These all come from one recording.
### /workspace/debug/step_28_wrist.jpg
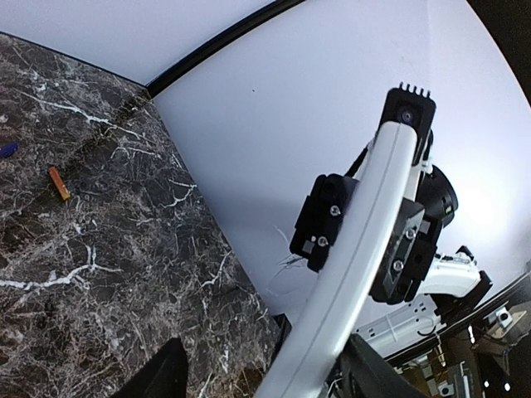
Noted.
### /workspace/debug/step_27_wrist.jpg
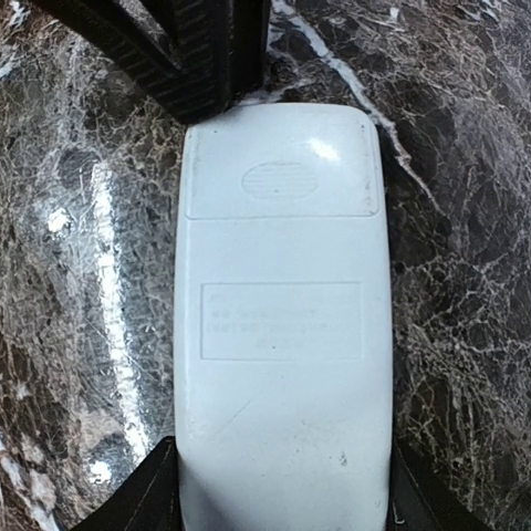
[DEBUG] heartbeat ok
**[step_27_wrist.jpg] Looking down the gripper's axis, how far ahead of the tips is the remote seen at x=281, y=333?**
Something like 0.3 inches.

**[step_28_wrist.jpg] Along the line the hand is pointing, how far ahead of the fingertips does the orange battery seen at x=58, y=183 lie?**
Approx. 7.8 inches.

